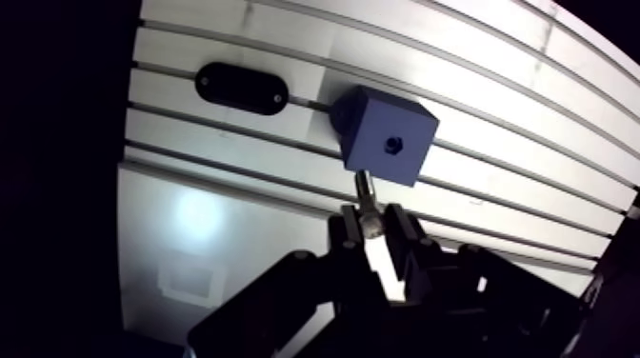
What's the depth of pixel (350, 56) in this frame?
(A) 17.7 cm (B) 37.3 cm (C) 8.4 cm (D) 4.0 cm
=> B
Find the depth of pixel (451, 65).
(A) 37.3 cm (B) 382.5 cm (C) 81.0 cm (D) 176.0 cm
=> A
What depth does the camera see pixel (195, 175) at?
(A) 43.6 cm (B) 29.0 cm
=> A
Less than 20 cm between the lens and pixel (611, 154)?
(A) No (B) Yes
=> A
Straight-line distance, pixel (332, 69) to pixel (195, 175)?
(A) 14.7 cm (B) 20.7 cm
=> B
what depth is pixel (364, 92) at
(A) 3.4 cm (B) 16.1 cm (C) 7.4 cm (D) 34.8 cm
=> D
